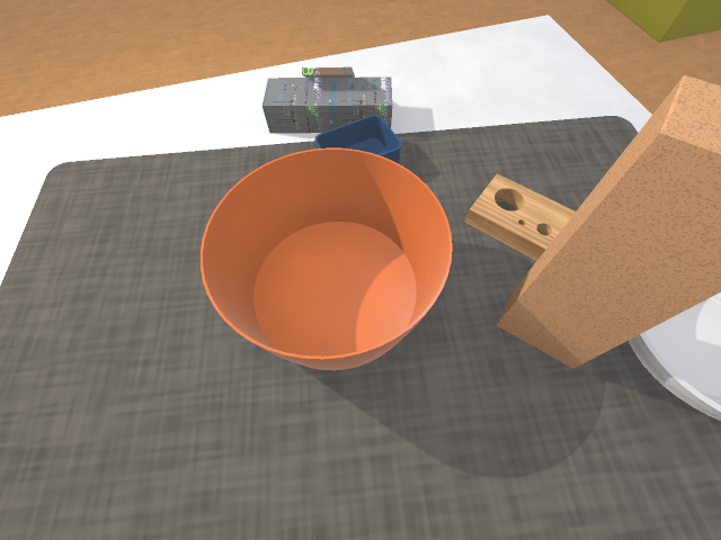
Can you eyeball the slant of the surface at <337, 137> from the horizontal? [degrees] 90
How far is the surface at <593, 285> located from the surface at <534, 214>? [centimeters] 12.5
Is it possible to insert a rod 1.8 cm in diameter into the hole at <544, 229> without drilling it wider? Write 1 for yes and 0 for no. 0
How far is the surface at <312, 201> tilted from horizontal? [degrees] 79
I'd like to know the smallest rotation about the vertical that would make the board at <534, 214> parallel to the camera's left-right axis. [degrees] 37
